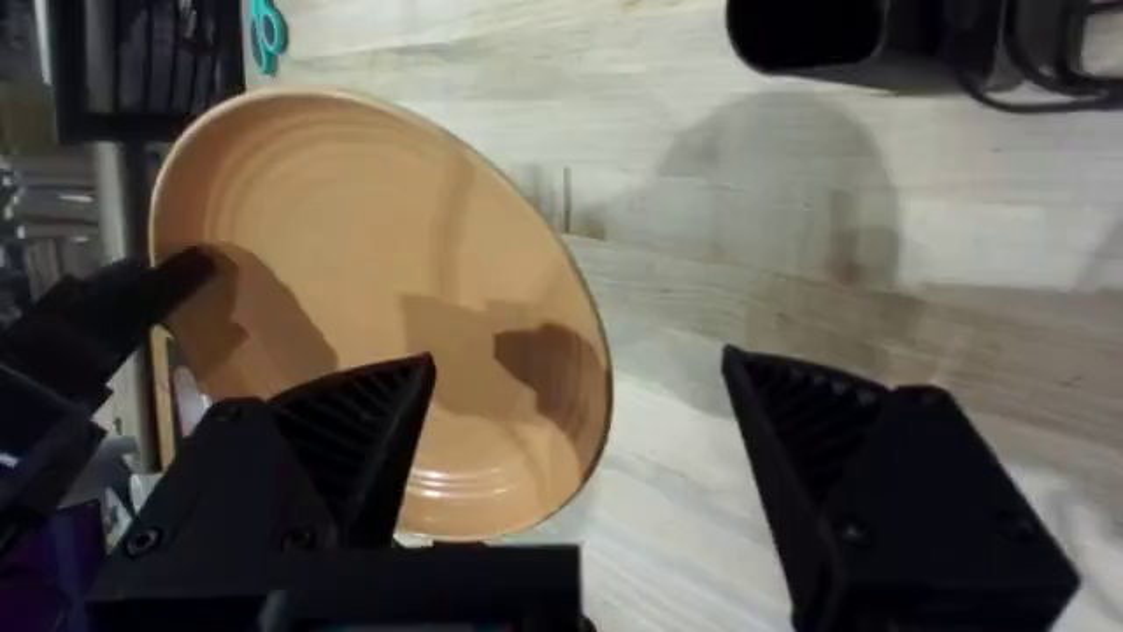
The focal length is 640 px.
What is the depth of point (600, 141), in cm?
42.1
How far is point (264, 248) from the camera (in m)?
0.24
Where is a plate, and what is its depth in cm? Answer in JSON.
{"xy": [392, 257], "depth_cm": 22.7}
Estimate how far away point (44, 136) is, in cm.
195.9
